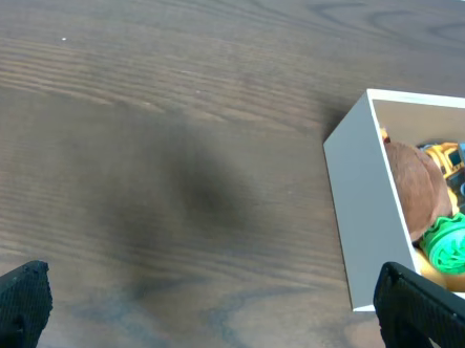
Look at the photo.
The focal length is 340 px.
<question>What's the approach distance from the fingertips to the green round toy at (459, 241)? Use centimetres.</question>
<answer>Approx. 15.0 cm</answer>
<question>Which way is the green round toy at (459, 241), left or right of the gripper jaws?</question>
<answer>Right</answer>
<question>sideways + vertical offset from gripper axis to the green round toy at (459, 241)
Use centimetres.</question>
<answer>20.8 cm right, then 11.1 cm down</answer>
